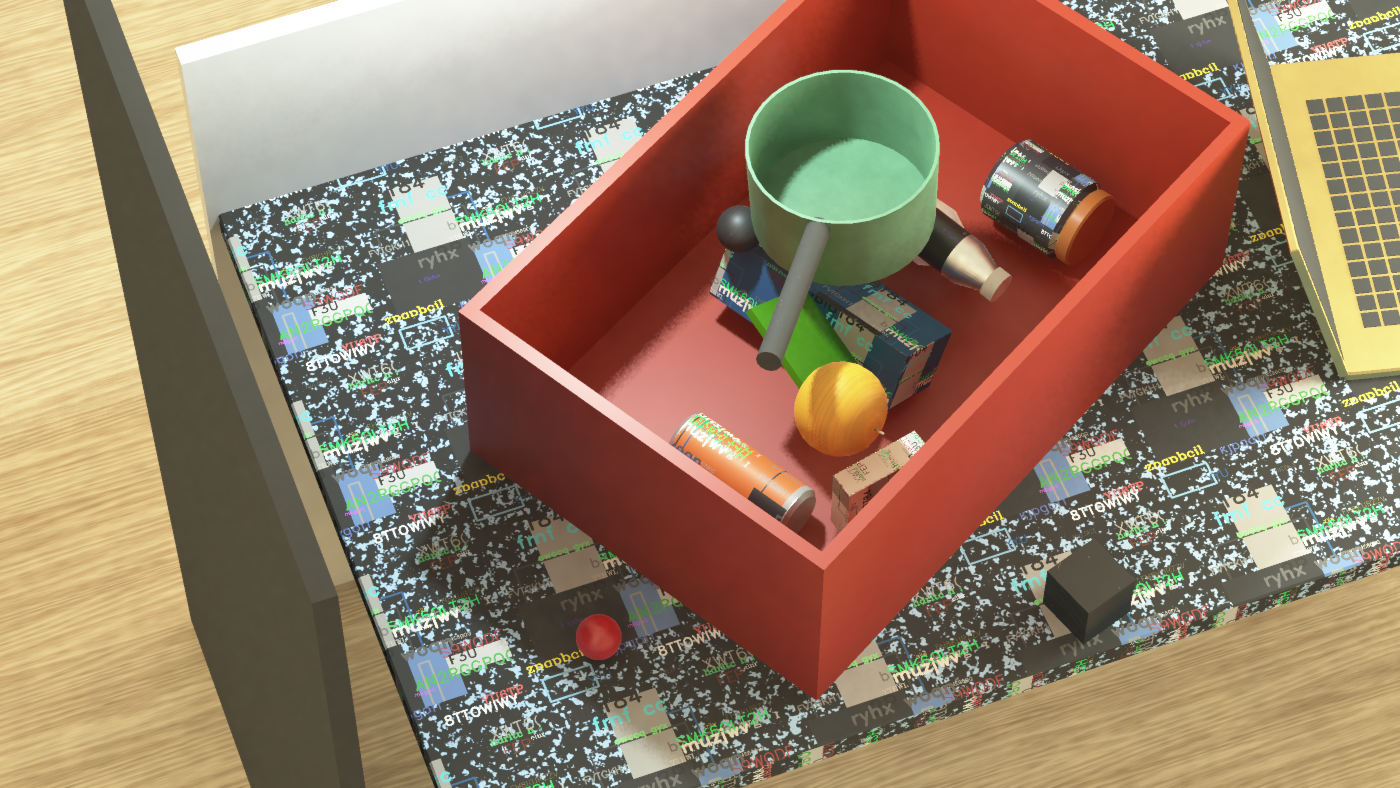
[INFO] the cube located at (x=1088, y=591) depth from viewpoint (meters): 3.4
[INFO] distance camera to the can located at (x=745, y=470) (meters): 3.5
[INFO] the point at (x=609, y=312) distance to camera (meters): 3.6
